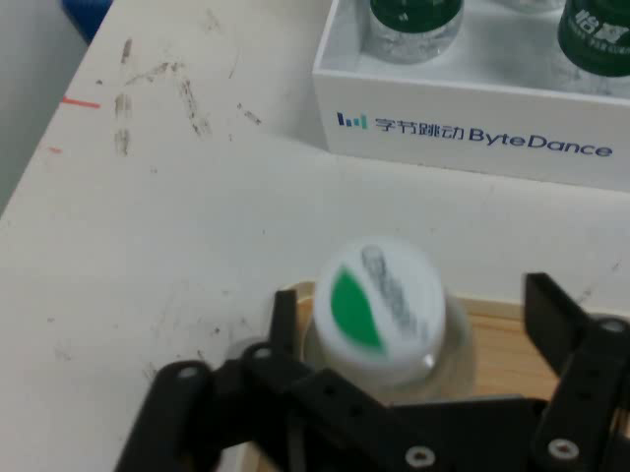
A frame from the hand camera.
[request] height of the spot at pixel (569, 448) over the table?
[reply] 0.222 m.
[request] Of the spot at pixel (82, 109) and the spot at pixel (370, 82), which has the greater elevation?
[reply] The spot at pixel (370, 82).
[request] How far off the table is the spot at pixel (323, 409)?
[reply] 0.217 m.
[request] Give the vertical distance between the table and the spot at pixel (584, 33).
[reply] 0.061 m.
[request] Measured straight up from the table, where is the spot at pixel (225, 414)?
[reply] 0.192 m.
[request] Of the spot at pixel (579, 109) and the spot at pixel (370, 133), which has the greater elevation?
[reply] The spot at pixel (579, 109).
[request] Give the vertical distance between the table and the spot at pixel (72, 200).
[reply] 0.000 m.
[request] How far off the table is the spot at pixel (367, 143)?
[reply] 0.017 m.
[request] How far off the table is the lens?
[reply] 0.329 m.
